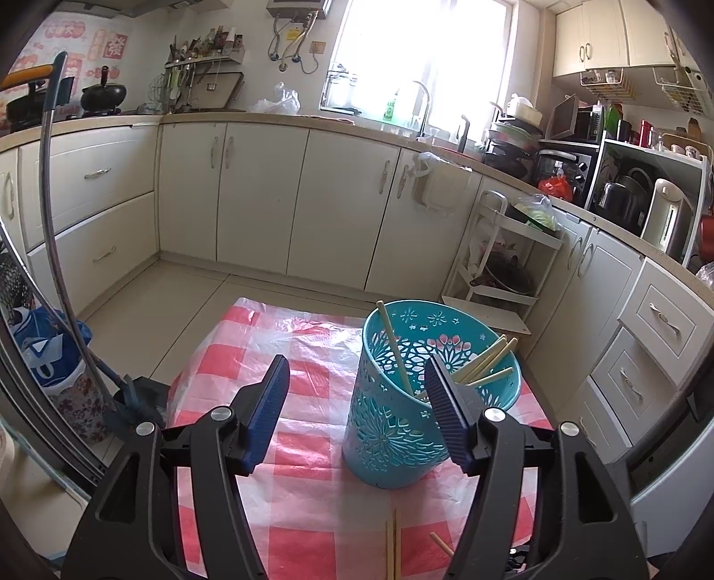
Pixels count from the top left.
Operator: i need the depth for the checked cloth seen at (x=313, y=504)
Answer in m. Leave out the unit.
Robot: 0.194
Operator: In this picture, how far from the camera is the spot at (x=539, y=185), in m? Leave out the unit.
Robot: 1.078
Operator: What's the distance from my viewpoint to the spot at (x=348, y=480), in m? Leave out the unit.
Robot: 0.226
